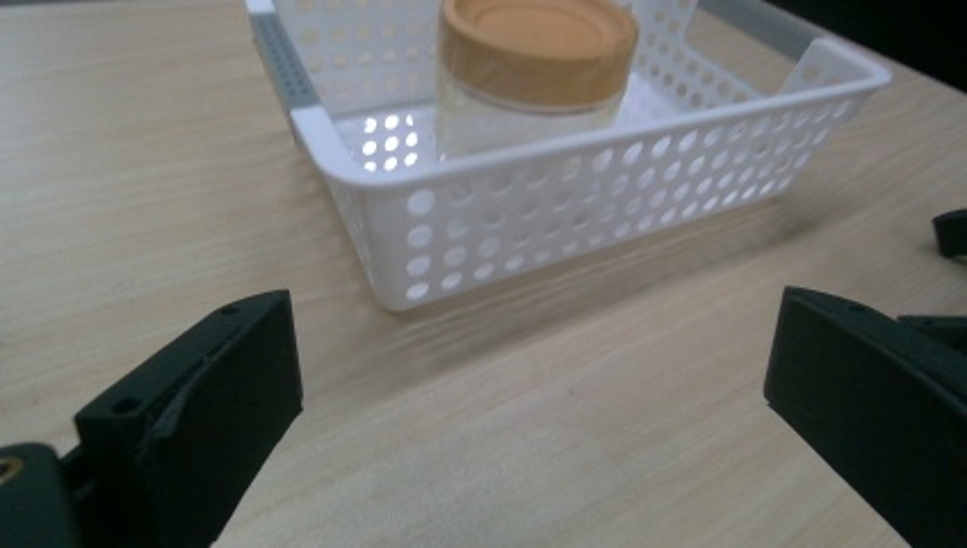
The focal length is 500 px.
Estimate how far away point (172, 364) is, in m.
0.07
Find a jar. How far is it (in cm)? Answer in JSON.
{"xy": [537, 78], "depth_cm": 17.4}
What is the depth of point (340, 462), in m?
0.16
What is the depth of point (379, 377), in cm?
18.1
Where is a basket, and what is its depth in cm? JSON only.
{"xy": [594, 218], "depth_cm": 20.5}
